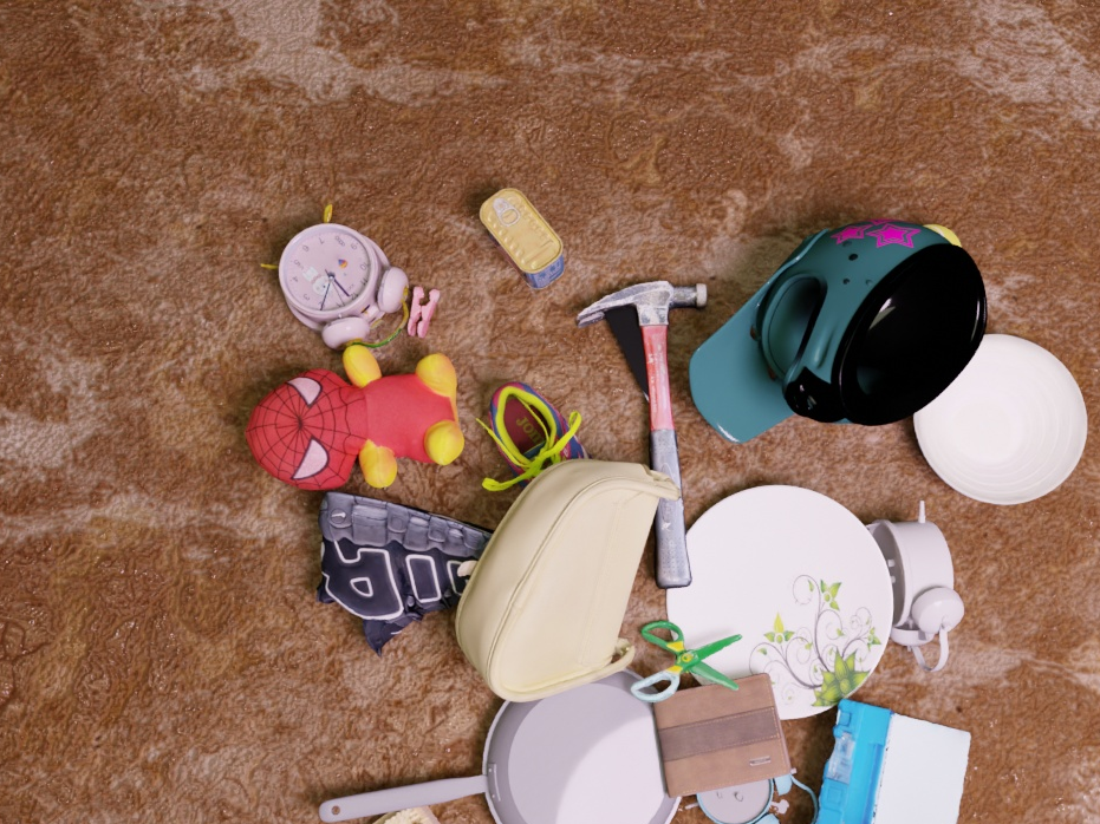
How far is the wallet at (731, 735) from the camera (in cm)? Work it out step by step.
Edges: (658, 747), (780, 723)
Real size ≈ 12.0 cm
Apparent size = √((780 - 658)² + (747 - 723)²) = 124 px
Focal length ≈ 1080 px
Distance from the camera = focal length × real size / apparent size = 1080 × 12.0 / 124 = 104.5 cm
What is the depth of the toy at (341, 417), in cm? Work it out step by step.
Edges: (245, 427), (458, 417)
Real size ≈ 21.8 cm
Apparent size = √((458 - 245)² + (427 - 417)²) = 213 px
Distance from the camera = focal length × real size / apparent size = 1080 × 21.8 / 213 = 110.5 cm
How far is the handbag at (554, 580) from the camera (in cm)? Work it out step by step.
Edges: (593, 459), (525, 702)
Real size ≈ 24.0 cm
Apparent size = √((593 - 525)² + (702 - 459)²) = 252 px
Distance from the camera = focal length × real size / apparent size = 1080 × 24.0 / 252 = 102.9 cm
